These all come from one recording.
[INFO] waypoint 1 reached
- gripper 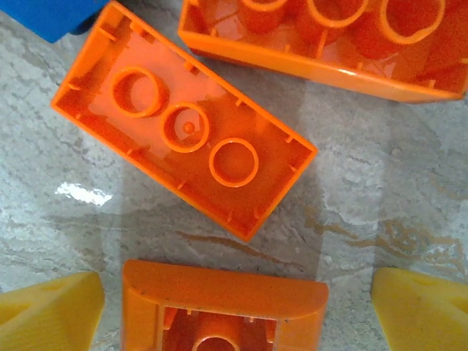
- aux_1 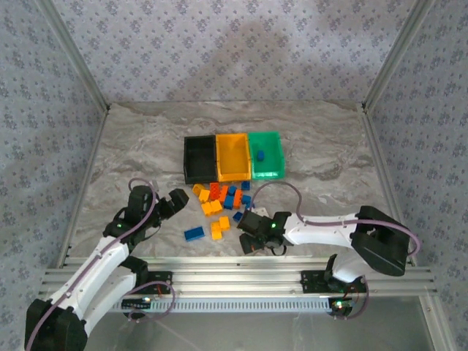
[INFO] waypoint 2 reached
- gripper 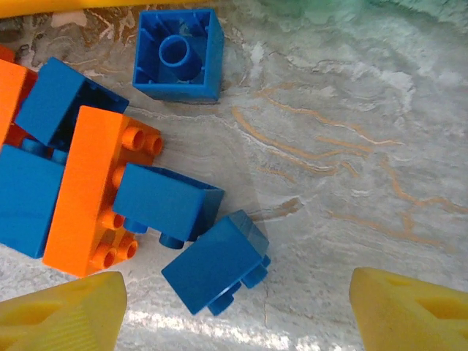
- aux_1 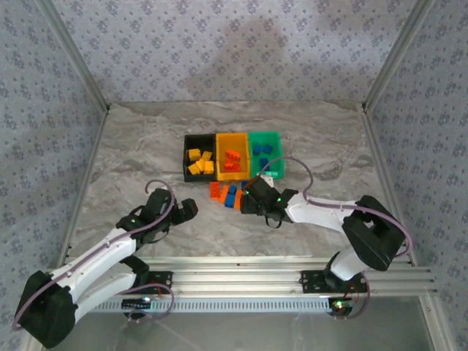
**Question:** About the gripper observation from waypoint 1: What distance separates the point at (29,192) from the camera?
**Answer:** About 93 millimeters

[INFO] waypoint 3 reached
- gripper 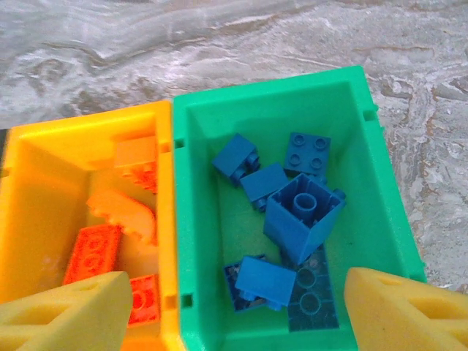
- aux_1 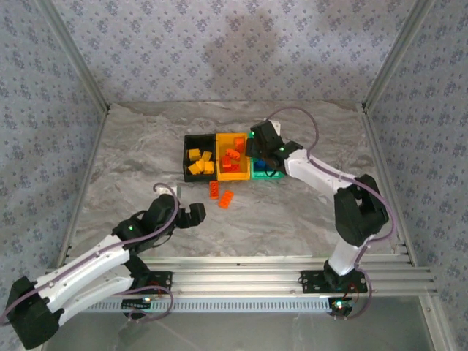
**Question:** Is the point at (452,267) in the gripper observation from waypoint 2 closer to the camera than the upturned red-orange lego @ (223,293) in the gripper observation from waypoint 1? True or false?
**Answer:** False

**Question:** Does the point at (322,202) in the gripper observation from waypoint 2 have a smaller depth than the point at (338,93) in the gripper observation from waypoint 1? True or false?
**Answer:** False

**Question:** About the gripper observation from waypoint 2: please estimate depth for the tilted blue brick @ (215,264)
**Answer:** About 96 millimeters

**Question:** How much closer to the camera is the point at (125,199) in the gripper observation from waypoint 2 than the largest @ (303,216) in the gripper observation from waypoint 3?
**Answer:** 72 millimeters

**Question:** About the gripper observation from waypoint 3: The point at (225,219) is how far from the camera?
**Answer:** About 231 millimeters

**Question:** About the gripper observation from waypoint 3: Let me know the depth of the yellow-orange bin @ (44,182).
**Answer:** About 211 millimeters

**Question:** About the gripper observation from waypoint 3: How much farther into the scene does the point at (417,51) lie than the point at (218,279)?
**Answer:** About 57 millimeters

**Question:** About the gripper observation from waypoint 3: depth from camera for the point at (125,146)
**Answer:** About 196 millimeters

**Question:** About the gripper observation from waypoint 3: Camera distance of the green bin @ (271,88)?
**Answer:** About 176 millimeters

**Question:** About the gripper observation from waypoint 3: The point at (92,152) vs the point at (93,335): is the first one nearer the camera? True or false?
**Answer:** False

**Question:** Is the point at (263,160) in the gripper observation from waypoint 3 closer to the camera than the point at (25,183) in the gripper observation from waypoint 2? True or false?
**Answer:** False

